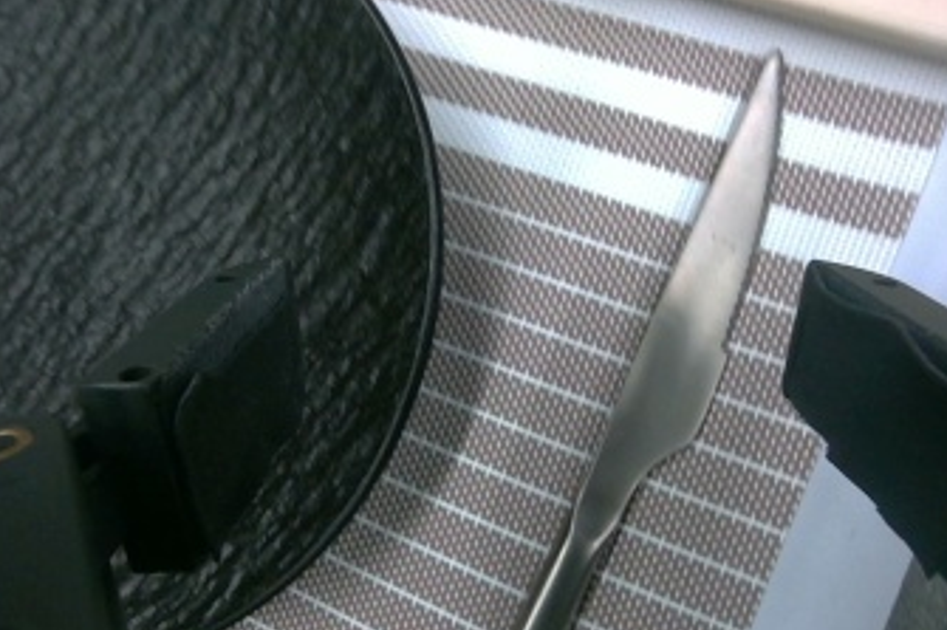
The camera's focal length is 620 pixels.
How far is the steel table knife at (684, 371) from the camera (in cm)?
14.9
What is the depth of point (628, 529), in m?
0.152
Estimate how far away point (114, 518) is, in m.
0.067
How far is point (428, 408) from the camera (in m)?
0.163
